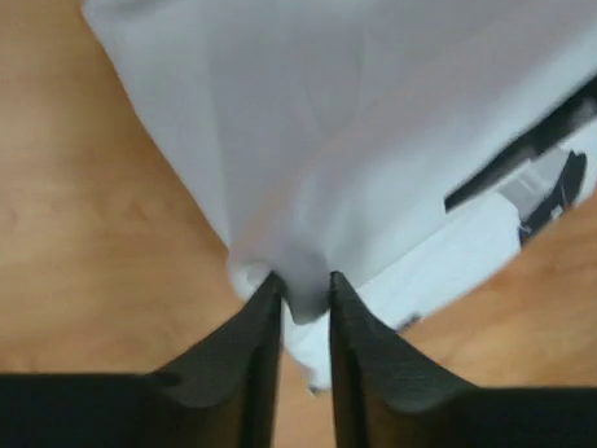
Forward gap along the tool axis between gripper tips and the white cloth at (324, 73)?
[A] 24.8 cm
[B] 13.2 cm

[B] 13.2 cm

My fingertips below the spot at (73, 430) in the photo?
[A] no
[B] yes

[A] no

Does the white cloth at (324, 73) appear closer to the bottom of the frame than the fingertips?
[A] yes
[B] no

[B] no

